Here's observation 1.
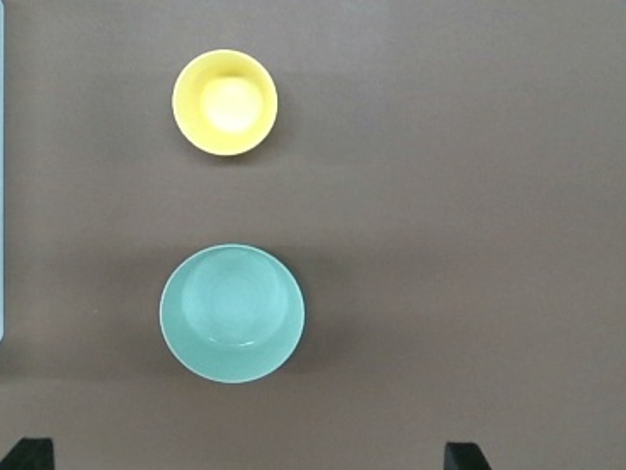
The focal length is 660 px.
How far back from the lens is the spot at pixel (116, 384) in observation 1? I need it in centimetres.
60.3 centimetres
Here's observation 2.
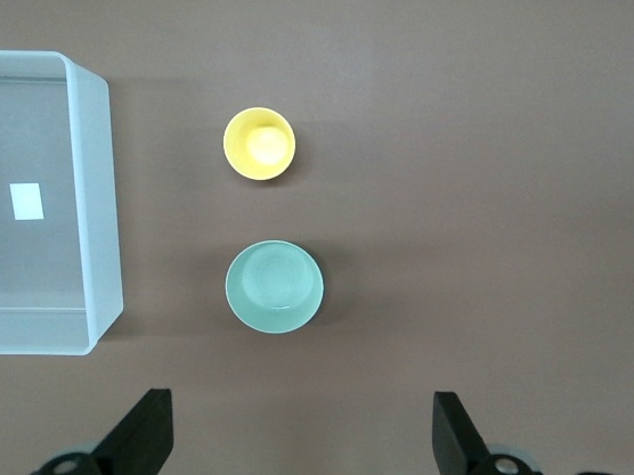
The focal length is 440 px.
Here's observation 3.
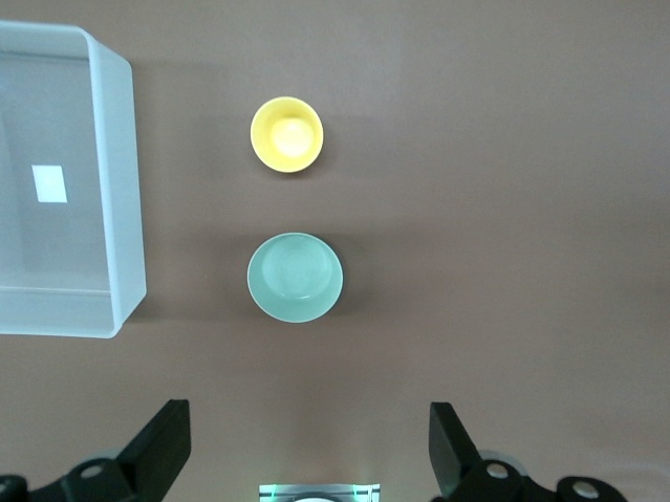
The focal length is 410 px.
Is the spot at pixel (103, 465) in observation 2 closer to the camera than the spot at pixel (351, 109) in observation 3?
Yes
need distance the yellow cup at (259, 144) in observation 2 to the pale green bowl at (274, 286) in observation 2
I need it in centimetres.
18.8 centimetres
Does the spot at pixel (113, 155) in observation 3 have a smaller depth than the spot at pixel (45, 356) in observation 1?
Yes
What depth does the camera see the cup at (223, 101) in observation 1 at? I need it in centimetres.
54.8 centimetres
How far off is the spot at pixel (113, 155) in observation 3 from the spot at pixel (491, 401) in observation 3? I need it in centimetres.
61.5 centimetres
